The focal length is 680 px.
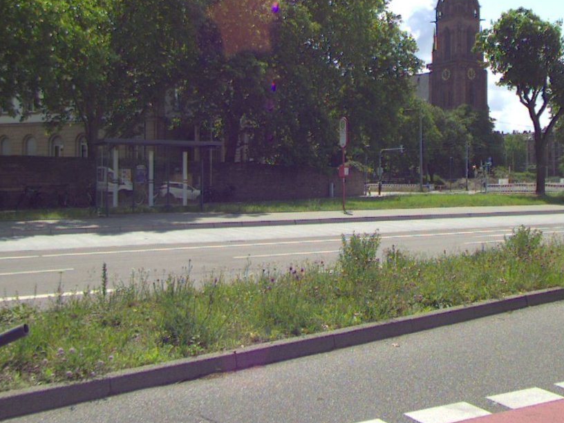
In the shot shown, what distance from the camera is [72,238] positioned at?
1724 cm

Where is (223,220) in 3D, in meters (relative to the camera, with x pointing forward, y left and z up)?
(21.68, 1.86, -0.24)

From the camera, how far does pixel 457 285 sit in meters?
7.31

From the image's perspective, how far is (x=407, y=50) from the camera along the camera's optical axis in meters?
51.9

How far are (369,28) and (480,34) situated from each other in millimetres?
6738

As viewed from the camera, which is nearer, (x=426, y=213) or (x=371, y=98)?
(x=426, y=213)

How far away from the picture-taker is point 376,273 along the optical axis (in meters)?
8.08

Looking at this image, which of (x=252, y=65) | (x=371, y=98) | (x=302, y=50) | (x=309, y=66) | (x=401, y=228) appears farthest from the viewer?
(x=371, y=98)

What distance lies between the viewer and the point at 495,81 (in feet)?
138

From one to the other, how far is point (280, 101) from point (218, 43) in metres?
6.51

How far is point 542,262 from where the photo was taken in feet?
29.4

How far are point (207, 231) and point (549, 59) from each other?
95.6 feet

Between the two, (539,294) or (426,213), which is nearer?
(539,294)

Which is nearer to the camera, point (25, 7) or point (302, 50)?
point (25, 7)

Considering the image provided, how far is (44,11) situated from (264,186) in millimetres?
24767

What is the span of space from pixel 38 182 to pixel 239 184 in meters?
15.0

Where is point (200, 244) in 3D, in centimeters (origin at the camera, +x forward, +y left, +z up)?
(1527, 184, -70)

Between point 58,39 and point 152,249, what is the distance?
11018 millimetres

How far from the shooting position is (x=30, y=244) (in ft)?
52.7

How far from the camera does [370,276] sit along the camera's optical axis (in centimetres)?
707

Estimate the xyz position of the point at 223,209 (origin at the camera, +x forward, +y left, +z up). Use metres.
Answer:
(24.43, 2.09, 0.07)

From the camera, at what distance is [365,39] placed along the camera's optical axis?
40062 mm

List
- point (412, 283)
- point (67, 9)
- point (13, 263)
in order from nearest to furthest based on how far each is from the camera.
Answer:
1. point (412, 283)
2. point (13, 263)
3. point (67, 9)
